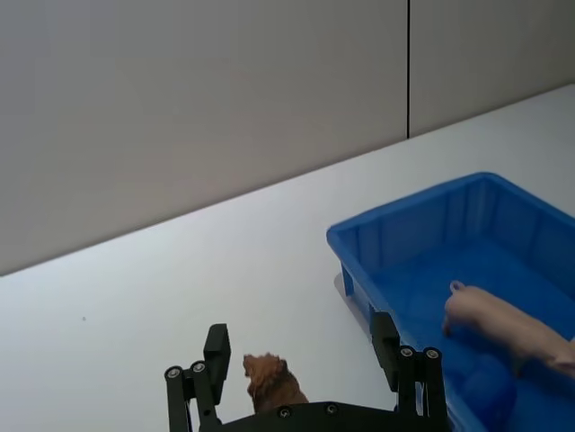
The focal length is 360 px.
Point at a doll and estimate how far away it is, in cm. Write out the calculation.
Location: (274, 382)
Edges: (248, 384), (293, 375)
Apparent size = √((293 - 248)² + (384 - 375)²) = 46 px
Physical size ≈ 2.9 cm
Distance from the camera = focal length · physical size / apparent size = 360 · 2.9 / 46 = 22.7 cm
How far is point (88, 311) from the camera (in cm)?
38.0
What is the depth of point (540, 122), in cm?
54.4
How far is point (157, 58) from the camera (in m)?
0.406
